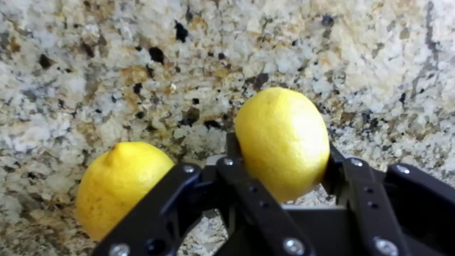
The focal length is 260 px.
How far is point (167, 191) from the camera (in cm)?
10.1
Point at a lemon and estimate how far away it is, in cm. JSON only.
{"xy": [282, 134], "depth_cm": 13.2}
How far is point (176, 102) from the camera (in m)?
0.186
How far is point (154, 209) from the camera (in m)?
0.092
